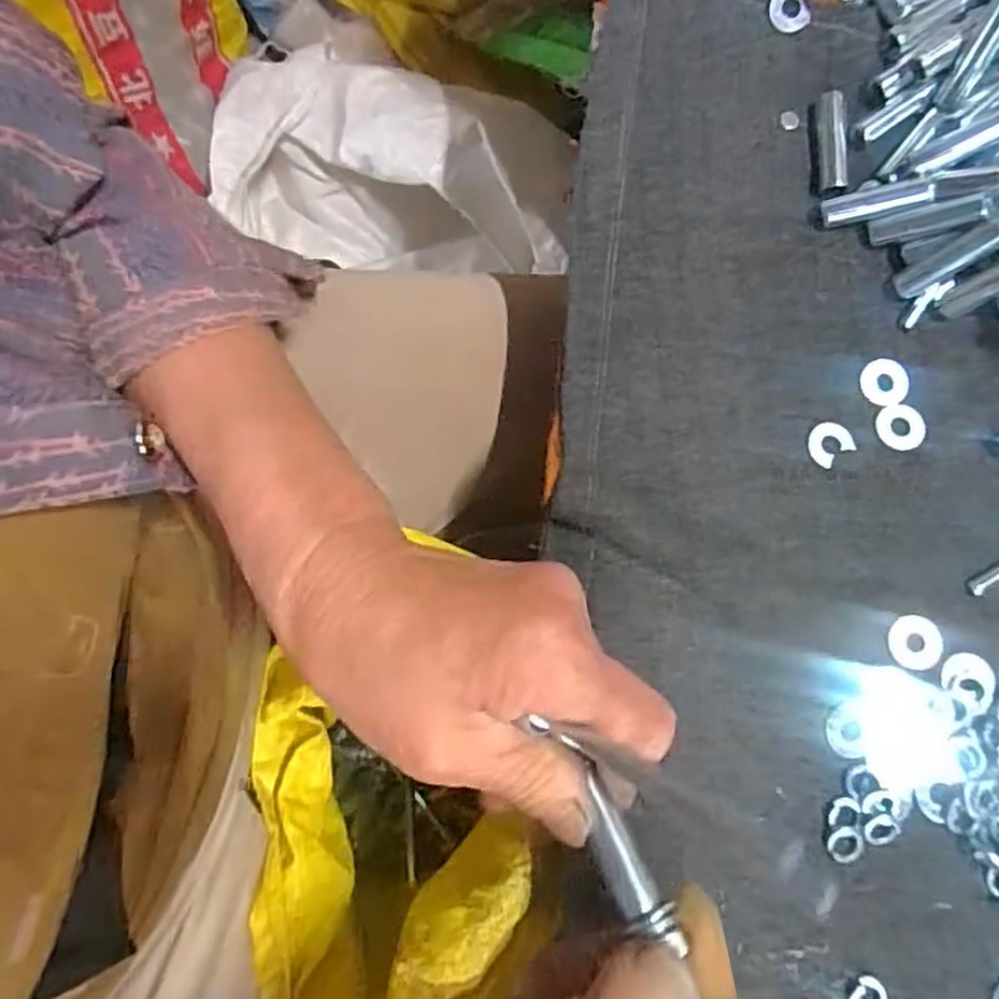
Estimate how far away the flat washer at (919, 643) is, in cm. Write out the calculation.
Endpoints: (887, 644), (944, 644)
Real size ≈ 2.2 cm
Apparent size = 944 − 887 = 57 px
Focal length ≈ 730 px
Distance = focal length × real size ÷ apparent size = 730 × 2.2 ÷ 57 = 28.2 cm
